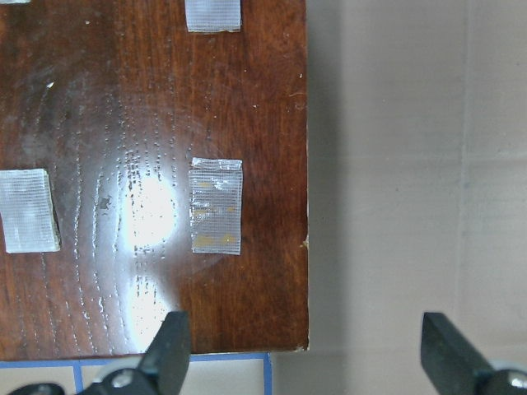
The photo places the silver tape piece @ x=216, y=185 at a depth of 24 cm.
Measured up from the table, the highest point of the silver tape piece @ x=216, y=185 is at 18 cm.
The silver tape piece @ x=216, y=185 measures 3 cm across.
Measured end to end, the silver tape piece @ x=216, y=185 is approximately 6 cm.
